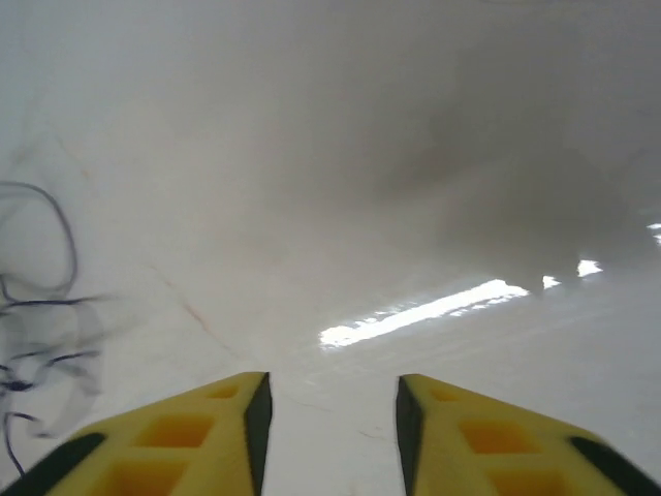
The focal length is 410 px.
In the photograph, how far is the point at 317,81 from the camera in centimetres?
12.0

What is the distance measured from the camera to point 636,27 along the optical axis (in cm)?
8.9

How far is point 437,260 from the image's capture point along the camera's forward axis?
126mm

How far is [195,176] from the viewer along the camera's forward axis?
0.149 meters

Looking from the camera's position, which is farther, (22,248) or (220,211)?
(22,248)

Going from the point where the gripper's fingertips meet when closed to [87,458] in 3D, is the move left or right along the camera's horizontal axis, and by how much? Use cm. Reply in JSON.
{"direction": "left", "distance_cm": 3.6}

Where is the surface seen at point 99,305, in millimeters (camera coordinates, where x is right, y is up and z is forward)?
(-113, -28, 199)

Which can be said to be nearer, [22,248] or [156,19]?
[156,19]

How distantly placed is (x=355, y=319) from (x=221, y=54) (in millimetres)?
99

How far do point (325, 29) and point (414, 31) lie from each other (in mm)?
25

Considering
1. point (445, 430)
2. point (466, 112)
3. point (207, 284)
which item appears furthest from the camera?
point (207, 284)

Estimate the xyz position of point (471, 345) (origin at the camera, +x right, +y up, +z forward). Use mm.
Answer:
(47, -32, 132)

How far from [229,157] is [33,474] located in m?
0.106

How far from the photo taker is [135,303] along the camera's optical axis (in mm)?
188

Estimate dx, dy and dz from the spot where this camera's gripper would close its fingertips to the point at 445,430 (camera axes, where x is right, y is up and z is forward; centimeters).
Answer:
(1.8, 0.4, -2.8)

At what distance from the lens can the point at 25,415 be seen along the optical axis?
27.4 cm

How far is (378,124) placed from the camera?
118 millimetres

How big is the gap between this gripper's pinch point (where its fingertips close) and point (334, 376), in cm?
6.7

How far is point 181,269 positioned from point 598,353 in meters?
0.151

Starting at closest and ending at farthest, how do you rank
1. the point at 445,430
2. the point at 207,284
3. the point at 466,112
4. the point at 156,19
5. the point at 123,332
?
1. the point at 445,430
2. the point at 466,112
3. the point at 156,19
4. the point at 207,284
5. the point at 123,332

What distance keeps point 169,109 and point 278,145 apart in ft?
0.144

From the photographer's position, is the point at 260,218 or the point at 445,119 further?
the point at 260,218

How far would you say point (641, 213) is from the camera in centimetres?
10.1

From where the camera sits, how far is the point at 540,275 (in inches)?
4.56

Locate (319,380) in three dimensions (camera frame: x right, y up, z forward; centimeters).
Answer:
(-0.4, -5.3, 16.2)

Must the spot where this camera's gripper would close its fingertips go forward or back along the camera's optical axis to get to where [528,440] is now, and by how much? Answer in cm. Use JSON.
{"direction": "back", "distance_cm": 2.9}
